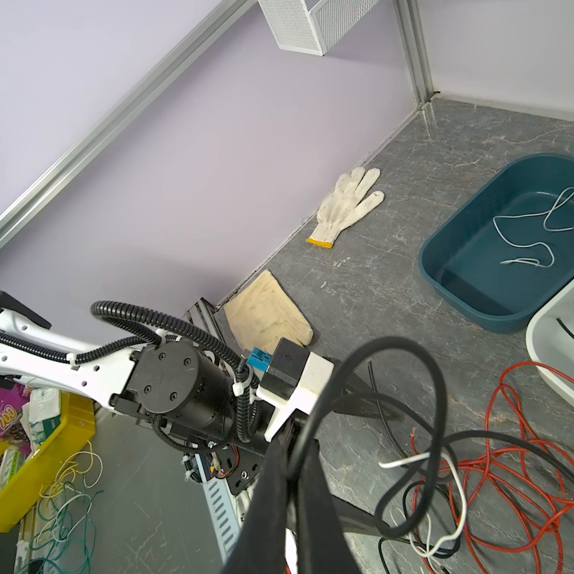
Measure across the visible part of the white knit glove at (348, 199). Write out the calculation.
True size ≈ 19.5 cm
Edges: (311, 233), (379, 172)
Size in pixels = √((379 - 311)² + (233 - 172)²) = 91 px
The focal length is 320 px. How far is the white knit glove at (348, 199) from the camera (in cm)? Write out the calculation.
Depth = focal length × true size / size in pixels = 320 × 19.5 / 91 = 68.6 cm
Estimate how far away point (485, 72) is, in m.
0.647
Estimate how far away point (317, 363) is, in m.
0.242
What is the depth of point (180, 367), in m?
0.274
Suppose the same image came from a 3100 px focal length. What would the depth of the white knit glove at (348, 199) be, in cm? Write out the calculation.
Depth = focal length × true size / size in pixels = 3100 × 19.5 / 91 = 664.3 cm
